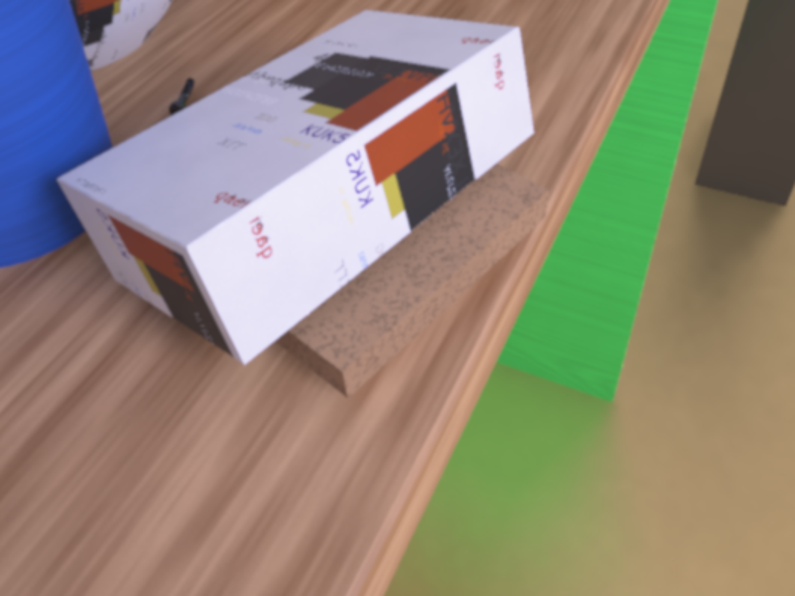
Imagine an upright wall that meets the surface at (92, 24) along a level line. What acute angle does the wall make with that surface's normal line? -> 58°
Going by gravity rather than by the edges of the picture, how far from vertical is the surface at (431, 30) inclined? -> 77°
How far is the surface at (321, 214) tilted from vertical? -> 13°
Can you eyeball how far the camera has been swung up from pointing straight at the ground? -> 41°
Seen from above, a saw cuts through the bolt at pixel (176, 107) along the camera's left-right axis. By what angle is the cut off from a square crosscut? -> 7°
